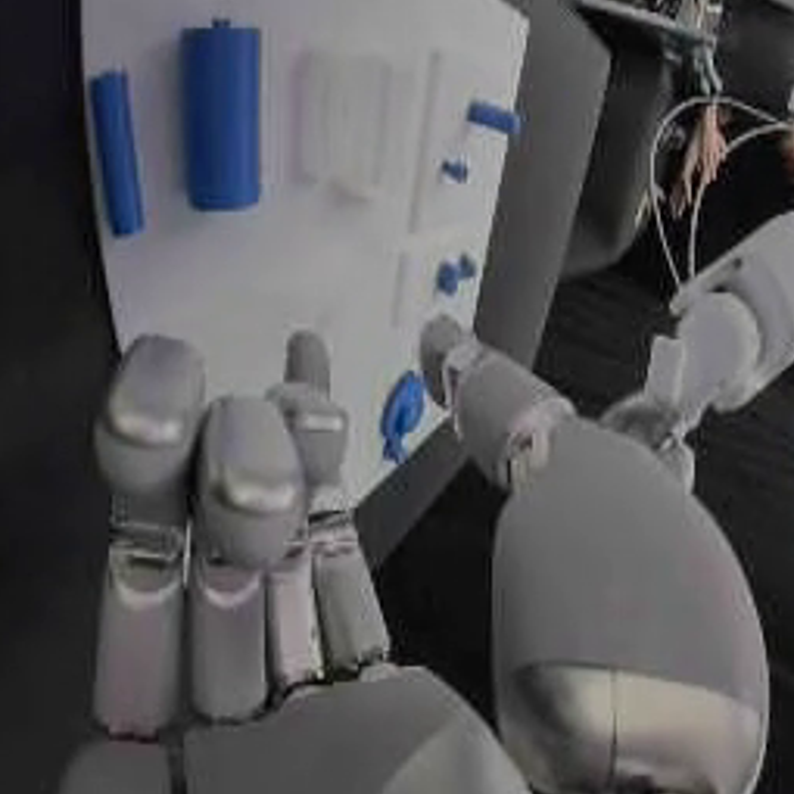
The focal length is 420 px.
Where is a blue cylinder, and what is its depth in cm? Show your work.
Position in the image: (219, 66)
Endpoints: (221, 23), (221, 210)
Size in the image = 210 - 23 = 187 px
Physical size ~ 5.9 cm
Depth = focal length * physical size / size in the image = 420 * 5.9 / 187 = 13.3 cm
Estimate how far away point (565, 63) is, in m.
0.41
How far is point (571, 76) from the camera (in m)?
0.44
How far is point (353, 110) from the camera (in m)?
0.21
